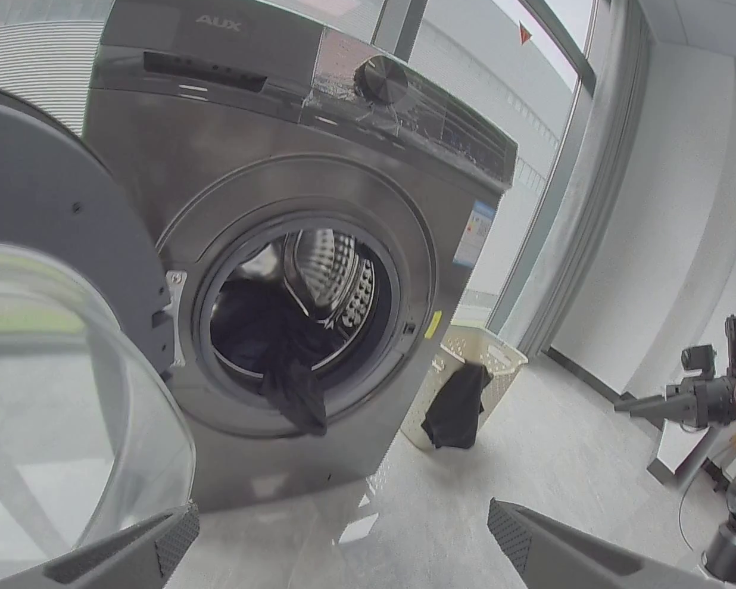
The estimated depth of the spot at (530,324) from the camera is 192.2 centimetres.
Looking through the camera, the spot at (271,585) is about 39.5 centimetres away.
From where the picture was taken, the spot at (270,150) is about 31.2 centimetres away.
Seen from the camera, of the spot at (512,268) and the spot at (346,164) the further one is the spot at (512,268).
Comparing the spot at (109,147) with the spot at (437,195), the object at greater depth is the spot at (437,195).
